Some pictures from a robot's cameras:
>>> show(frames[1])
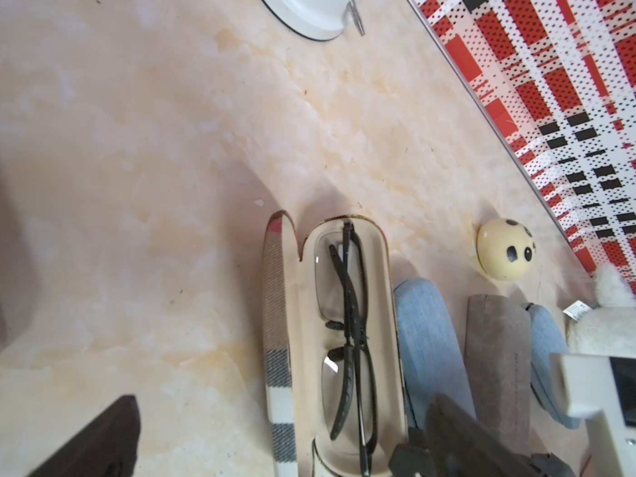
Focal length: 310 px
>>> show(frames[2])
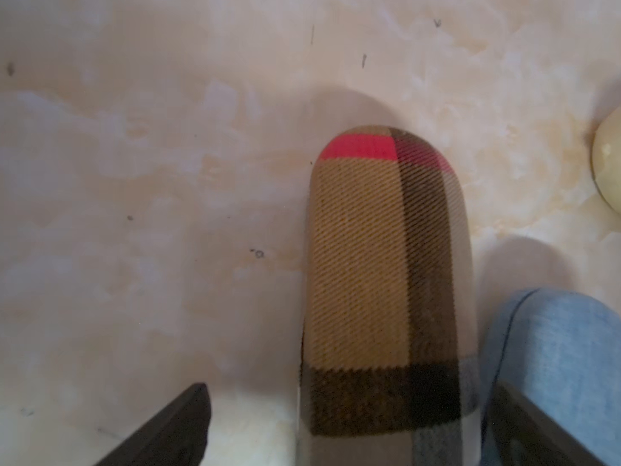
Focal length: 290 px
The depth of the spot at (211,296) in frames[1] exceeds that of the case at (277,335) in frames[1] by 29 mm.
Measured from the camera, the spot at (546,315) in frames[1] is 401 mm away.
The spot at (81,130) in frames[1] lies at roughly 146 mm from the camera.
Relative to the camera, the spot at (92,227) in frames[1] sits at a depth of 144 mm.
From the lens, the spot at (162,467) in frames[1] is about 152 mm away.
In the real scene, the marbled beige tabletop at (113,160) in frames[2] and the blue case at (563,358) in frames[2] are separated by 181 mm, point to point.
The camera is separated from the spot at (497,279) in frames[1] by 391 mm.
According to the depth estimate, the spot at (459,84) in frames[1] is 419 mm from the camera.
